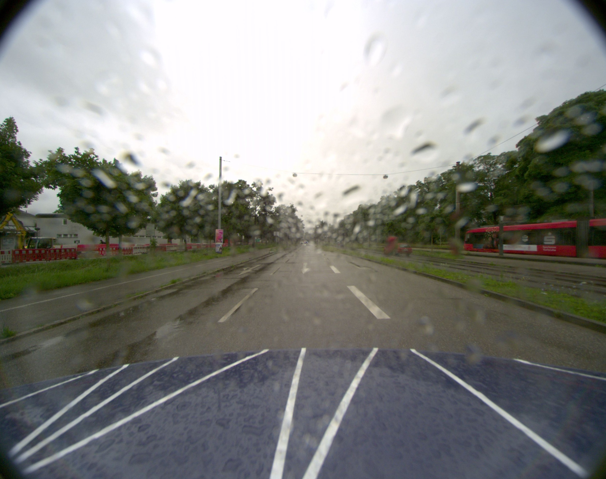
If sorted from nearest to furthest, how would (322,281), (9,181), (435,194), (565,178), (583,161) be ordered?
(322,281), (9,181), (583,161), (565,178), (435,194)

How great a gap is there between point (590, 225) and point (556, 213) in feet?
39.6

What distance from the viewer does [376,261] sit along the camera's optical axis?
47.5ft

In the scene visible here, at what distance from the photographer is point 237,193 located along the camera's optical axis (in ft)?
122

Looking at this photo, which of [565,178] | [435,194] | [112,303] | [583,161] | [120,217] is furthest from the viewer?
[435,194]

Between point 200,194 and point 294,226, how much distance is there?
3829 centimetres

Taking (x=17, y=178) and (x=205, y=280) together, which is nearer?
(x=205, y=280)

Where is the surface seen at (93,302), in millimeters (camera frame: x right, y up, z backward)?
(-5987, -1708, -6059)

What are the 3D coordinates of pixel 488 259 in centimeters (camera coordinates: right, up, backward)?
(1572, -149, -1814)

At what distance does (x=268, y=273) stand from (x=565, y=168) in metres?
39.7

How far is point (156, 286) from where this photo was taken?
26.7 feet

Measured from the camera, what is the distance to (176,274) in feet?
36.1

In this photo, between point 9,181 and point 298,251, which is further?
point 298,251

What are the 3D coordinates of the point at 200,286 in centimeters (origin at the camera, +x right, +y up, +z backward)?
(-415, -177, -852)

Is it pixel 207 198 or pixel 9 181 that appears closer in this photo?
pixel 9 181

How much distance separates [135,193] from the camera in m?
10.2

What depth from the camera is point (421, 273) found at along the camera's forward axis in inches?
364

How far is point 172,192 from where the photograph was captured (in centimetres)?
3055

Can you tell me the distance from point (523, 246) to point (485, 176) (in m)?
20.7

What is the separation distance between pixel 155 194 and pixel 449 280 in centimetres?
2396

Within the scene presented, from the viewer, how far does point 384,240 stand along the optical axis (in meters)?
77.2

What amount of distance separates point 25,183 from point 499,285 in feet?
72.1

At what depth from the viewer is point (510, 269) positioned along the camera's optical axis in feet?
44.6
